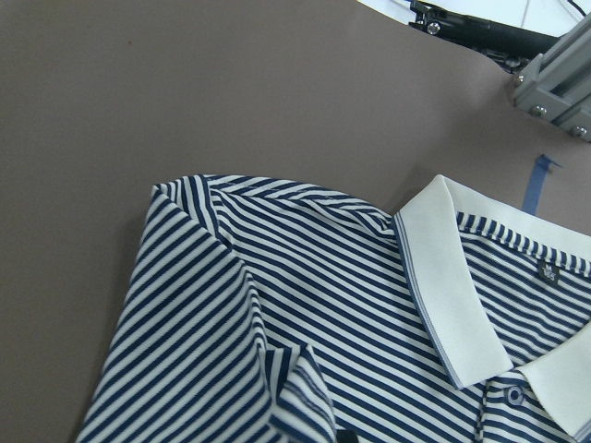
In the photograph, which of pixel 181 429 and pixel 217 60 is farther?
pixel 217 60

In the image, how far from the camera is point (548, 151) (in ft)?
0.995

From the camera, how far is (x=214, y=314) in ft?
0.697

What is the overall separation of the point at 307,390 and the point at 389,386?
7.7 centimetres

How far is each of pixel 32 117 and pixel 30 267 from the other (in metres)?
0.086

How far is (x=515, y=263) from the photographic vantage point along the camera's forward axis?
0.261m

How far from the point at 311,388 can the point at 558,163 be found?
24.6cm

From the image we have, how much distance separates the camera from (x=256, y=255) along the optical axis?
9.11 inches

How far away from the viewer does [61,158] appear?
23.4 centimetres

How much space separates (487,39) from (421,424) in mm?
334

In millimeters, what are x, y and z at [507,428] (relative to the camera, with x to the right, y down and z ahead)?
(113, 109, 228)

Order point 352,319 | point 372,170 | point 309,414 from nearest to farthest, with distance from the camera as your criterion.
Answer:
point 309,414 < point 352,319 < point 372,170

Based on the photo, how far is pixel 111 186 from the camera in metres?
0.234

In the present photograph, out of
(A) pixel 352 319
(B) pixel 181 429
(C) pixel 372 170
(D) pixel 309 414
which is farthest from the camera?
(C) pixel 372 170

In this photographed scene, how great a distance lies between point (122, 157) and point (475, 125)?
23.1 centimetres

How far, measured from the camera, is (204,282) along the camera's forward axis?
0.216m

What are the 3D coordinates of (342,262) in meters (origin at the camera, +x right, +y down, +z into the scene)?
(0.026, 0.022, 0.246)

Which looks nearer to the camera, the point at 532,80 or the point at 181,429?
the point at 181,429

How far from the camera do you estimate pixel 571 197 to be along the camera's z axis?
0.969 feet

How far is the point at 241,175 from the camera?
248 mm

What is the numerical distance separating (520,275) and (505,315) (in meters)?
0.026

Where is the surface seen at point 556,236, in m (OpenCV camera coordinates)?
(0.167, 0.008, 0.275)

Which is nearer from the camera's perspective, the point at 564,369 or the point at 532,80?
the point at 564,369
